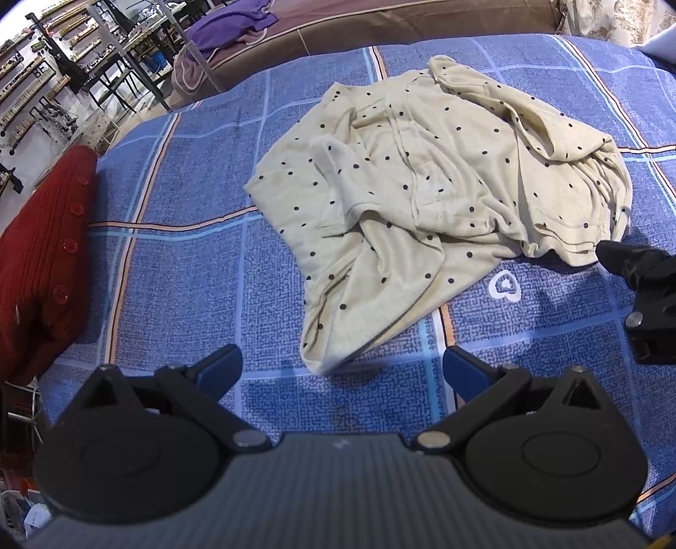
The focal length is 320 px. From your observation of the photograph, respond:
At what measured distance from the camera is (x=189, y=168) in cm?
35.7

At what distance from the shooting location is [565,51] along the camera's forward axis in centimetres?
28.7

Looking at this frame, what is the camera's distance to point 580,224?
0.651 feet

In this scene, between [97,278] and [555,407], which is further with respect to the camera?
[97,278]

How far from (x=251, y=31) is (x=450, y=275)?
2.767 ft

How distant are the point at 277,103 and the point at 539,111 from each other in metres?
0.32

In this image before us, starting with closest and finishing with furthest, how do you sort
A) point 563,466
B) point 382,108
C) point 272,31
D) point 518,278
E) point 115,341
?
point 563,466, point 518,278, point 115,341, point 382,108, point 272,31

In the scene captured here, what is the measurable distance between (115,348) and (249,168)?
24.9cm

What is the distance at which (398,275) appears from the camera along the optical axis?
0.727ft

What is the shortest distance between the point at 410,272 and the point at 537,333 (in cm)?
10.7

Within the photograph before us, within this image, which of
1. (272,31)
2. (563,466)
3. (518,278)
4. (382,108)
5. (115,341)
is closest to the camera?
(563,466)

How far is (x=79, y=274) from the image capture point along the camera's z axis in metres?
0.23

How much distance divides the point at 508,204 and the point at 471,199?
3.1cm

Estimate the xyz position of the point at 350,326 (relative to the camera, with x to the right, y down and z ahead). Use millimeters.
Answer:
(7, 36, 211)

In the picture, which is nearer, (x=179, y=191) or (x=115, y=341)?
(x=115, y=341)

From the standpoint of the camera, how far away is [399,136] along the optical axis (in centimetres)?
28.1

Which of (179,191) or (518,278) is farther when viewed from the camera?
(179,191)

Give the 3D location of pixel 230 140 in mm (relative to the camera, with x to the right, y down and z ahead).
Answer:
(-145, -174, 367)

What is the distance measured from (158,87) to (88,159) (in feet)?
11.27

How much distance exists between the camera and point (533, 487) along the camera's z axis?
39 millimetres

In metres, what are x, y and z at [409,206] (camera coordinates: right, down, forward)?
(0.053, -0.052, 0.239)

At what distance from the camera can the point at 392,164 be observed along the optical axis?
0.883ft

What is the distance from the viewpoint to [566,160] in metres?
0.21
